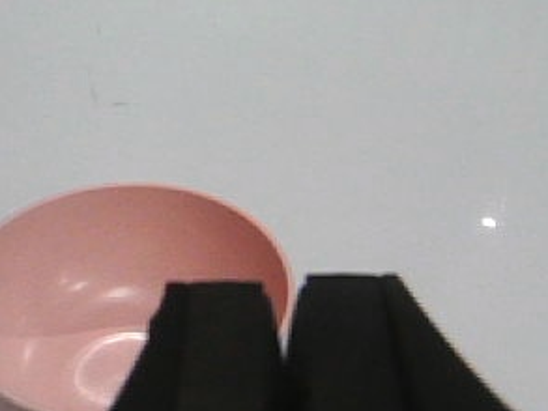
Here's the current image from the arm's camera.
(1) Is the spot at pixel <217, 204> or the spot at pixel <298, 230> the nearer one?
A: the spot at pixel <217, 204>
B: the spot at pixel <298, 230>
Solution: A
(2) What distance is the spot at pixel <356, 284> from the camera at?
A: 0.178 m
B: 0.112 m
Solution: B
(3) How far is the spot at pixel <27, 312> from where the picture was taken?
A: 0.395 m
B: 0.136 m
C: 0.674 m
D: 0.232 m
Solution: A
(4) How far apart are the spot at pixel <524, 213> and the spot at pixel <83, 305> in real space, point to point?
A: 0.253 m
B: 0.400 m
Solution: A
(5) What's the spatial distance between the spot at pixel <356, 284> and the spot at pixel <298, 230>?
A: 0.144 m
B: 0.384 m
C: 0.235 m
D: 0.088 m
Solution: B
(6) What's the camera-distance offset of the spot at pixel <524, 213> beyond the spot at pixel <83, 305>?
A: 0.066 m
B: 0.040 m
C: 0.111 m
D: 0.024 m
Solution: C
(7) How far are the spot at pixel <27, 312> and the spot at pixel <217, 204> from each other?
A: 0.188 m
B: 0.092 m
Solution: B
